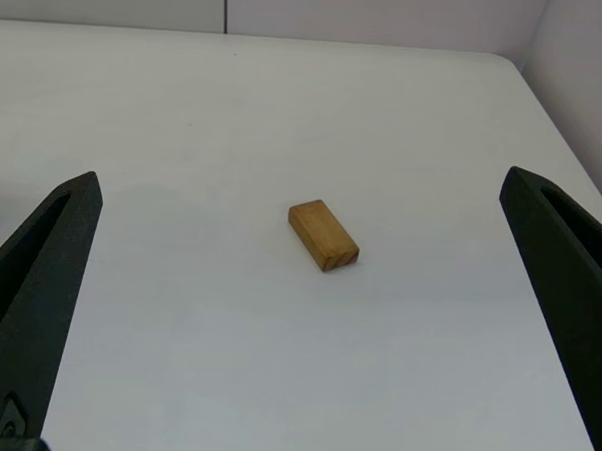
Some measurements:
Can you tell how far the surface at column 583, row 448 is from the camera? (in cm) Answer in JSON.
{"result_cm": 28.9}

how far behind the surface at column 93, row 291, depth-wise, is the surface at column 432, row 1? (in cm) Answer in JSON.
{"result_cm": 27.9}

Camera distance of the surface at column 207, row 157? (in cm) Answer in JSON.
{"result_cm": 45.7}

